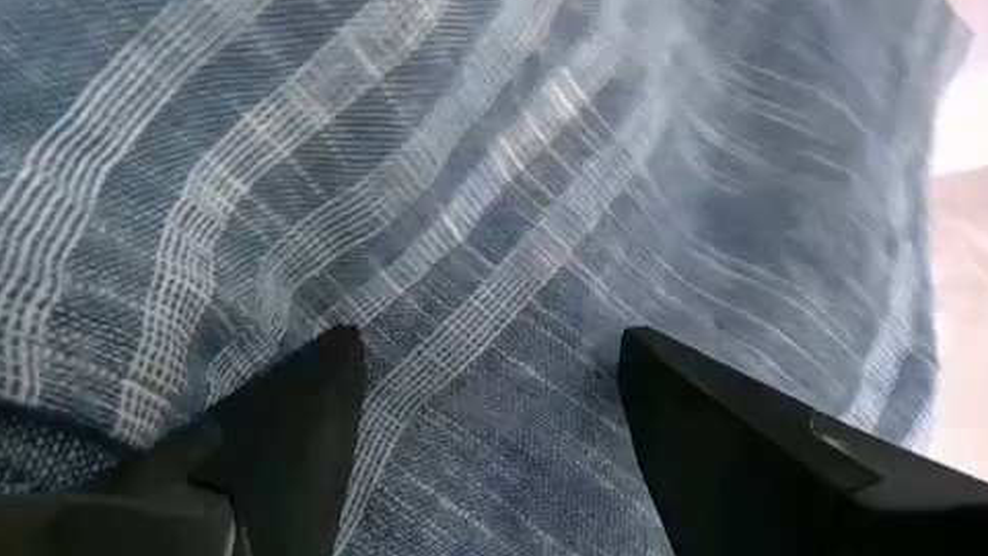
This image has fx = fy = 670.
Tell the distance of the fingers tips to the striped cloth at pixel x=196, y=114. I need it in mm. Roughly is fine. Something like 59 mm.
